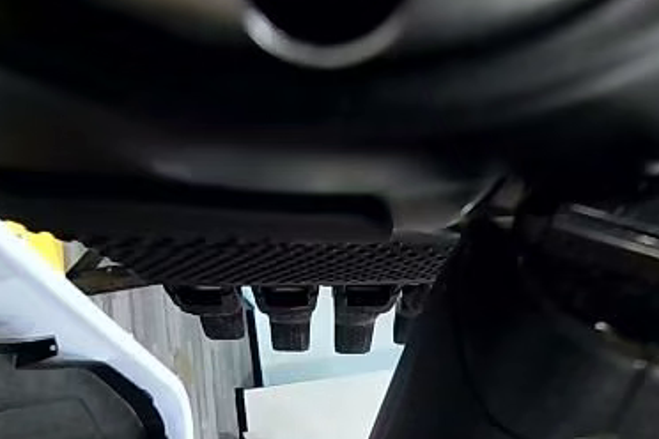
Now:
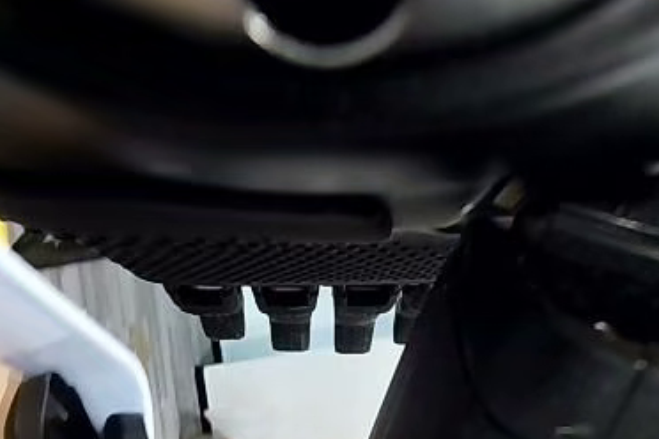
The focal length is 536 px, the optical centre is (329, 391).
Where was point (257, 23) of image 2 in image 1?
on the gripper
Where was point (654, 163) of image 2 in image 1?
on the gripper
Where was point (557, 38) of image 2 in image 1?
on the gripper
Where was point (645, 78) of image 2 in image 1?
on the gripper
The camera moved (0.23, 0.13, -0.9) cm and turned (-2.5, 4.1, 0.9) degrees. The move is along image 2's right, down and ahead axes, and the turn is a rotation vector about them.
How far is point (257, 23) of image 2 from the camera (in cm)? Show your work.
Same point in image 1: it moves with the camera, so can't triangulate
Depth ≈ 4.4 cm
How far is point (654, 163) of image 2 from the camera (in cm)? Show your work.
Same point in image 1: it moves with the camera, so can't triangulate
Depth ≈ 5.4 cm
